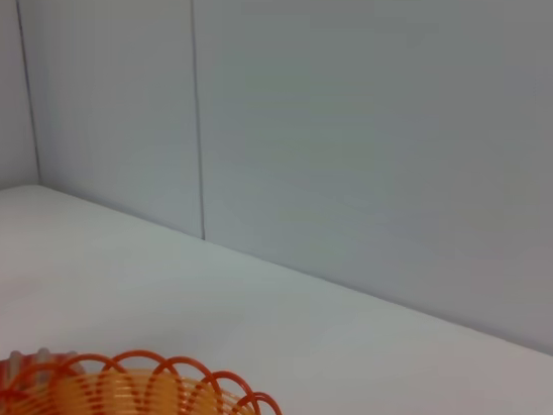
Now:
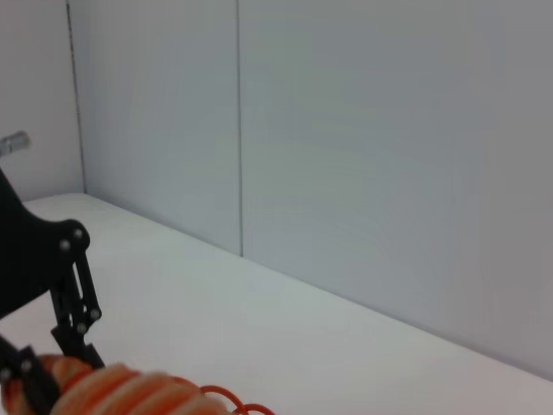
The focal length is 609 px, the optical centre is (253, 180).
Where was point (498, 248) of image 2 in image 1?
[452, 215]
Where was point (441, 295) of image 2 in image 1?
[400, 264]
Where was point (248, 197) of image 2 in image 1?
[208, 179]
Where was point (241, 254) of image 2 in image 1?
[203, 238]
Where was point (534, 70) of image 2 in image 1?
[483, 38]
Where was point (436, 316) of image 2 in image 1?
[395, 286]
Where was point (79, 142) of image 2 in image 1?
[30, 133]
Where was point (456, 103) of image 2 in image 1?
[409, 75]
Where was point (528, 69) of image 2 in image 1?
[477, 37]
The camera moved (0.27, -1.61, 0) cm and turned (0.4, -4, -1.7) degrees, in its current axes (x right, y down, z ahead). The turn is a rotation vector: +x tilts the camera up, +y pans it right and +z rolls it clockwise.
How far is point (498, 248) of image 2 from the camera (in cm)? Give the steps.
Match in image 1: (452, 215)
Lens distortion: small
Without the rotation = (452, 215) rotated by (-0.4, 4, 1.7) degrees = (499, 227)
Shift in y = 227 - 248 = -21 px
Pixels from centre = 227 - 180 = 47 px
Depth = (focal length * move down - pixels from centre * move ahead) / shift = (609 * (-1.61) - 47 * 0) / (-21) = (-980.49 - 0) / (-21) = -980.49 / (-21) = 46.7 cm
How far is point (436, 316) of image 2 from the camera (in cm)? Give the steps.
Match in image 1: (395, 286)
Lens distortion: small
Without the rotation = (395, 286) rotated by (-0.4, 4, 1.7) degrees = (437, 297)
Shift in y = 297 - 316 = -19 px
Pixels from centre = 297 - 180 = 117 px
Depth = (focal length * move down - pixels from centre * move ahead) / shift = (609 * (-1.61) - 117 * 0) / (-19) = (-980.49 - 0) / (-19) = -980.49 / (-19) = 51.6 cm
